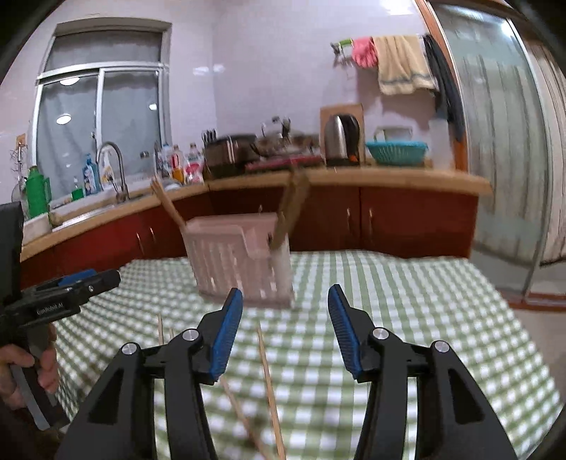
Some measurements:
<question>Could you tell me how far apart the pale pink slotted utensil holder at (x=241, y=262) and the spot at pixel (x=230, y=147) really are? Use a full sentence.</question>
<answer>In the real scene, the pale pink slotted utensil holder at (x=241, y=262) and the spot at pixel (x=230, y=147) are separated by 91.6 cm, point to point.</answer>
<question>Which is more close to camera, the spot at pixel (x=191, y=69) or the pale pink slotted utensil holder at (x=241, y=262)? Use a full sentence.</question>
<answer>Of the two, the spot at pixel (x=191, y=69) and the pale pink slotted utensil holder at (x=241, y=262), the one nearest the camera is the pale pink slotted utensil holder at (x=241, y=262).</answer>
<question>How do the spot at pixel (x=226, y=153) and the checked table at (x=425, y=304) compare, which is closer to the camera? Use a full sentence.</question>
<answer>Looking at the spot at pixel (x=226, y=153) and the checked table at (x=425, y=304), the camera sits closer to the checked table at (x=425, y=304).</answer>
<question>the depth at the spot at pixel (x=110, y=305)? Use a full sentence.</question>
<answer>The spot at pixel (x=110, y=305) has a depth from the camera of 37.2 cm.</answer>
